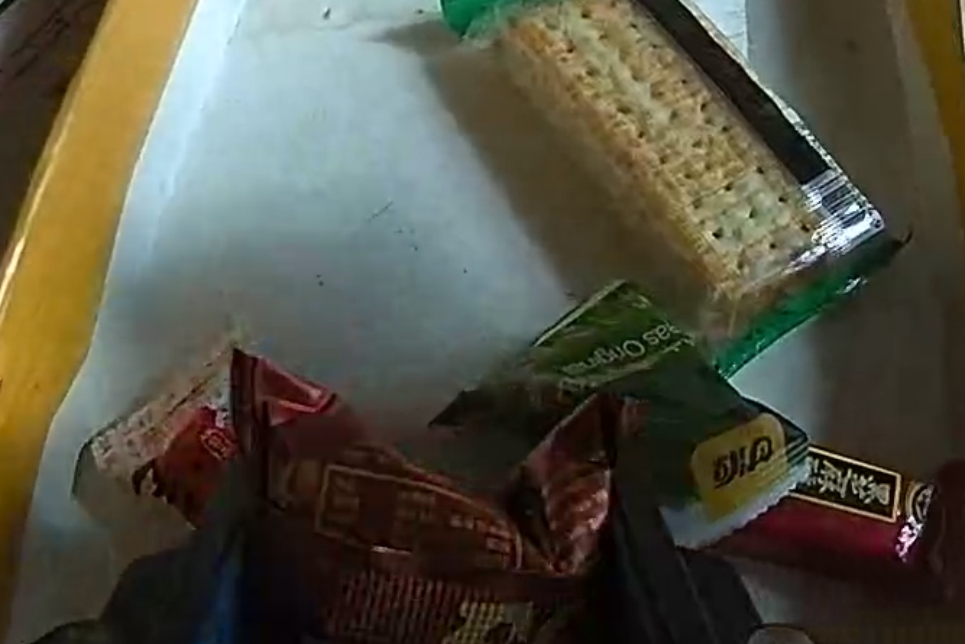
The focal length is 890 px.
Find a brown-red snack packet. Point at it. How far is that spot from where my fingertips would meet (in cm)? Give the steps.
Where the fingertips would meet: pixel (424, 489), depth ≈ 13.1 cm
Brown-red snack packet: pixel (414, 605), depth ≈ 9.3 cm
Forward = object depth − fingertip depth = 9.3 − 13.1 = -3.8 cm
Right of the fingertips ≈ -0.1 cm
Down from the fingertips ≈ 0.3 cm
Total distance = √(forward² + right² + down²) = √((-3.8)² + (-0.1)² + 0.3²) = 3.8 cm
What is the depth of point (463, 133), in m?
0.206
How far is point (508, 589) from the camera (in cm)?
9.4
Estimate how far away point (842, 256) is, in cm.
17.4
